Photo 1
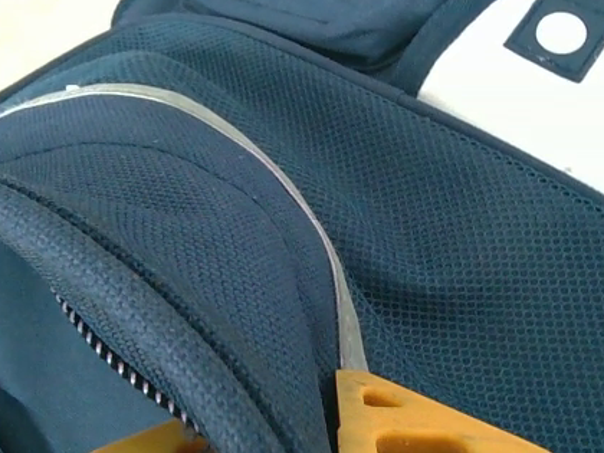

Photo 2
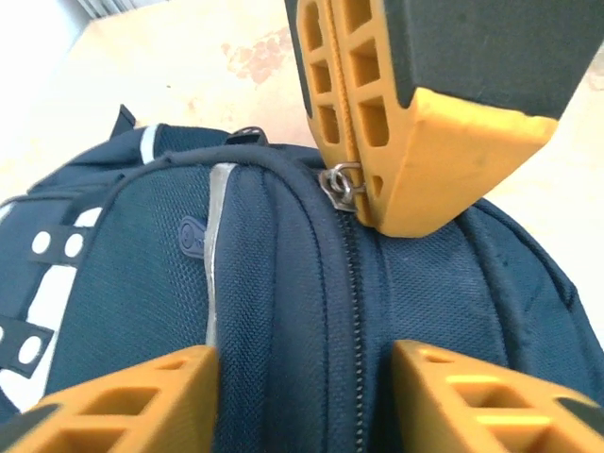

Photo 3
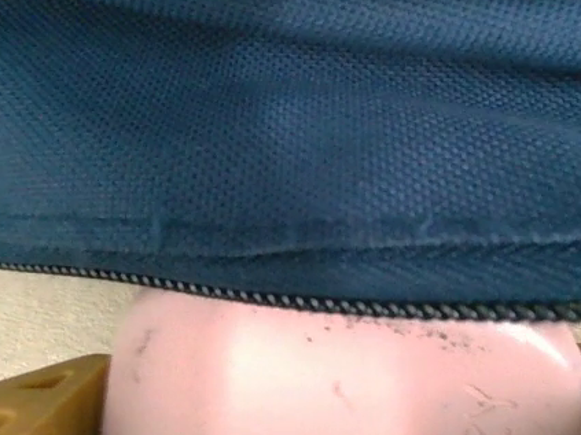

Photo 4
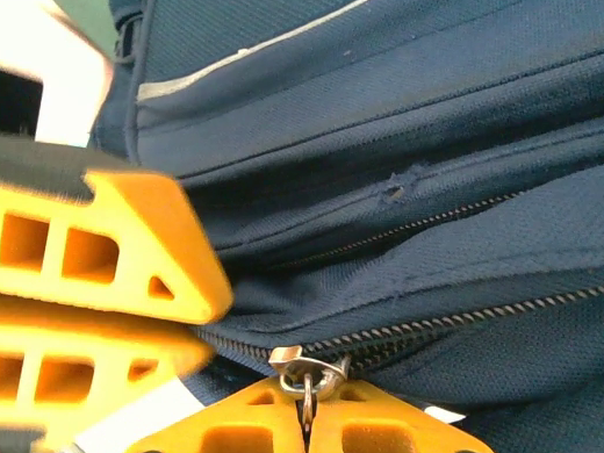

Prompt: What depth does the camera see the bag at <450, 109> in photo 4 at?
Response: Roughly 10.8 centimetres from the viewpoint.

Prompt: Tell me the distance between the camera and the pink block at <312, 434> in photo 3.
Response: That's 6.9 centimetres.

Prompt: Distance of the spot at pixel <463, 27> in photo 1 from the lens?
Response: About 17.8 centimetres.

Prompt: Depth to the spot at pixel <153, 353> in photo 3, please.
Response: Roughly 7.4 centimetres from the viewpoint.

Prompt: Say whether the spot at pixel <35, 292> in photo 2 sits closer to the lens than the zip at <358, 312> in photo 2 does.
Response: No.

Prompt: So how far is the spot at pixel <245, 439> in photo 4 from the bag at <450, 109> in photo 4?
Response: Just about 8.4 centimetres.

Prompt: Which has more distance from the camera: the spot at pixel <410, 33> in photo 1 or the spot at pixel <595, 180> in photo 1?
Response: That would be the spot at pixel <410, 33> in photo 1.

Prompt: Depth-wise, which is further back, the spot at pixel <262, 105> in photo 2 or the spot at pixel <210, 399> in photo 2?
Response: My answer is the spot at pixel <262, 105> in photo 2.

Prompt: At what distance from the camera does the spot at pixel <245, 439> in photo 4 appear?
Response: 7.3 centimetres, roughly.

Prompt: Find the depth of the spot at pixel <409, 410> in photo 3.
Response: 6.9 centimetres.

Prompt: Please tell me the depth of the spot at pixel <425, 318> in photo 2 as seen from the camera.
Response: The camera is 9.4 centimetres from the spot at pixel <425, 318> in photo 2.

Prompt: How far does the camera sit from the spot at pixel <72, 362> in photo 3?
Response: Its depth is about 9.2 centimetres.

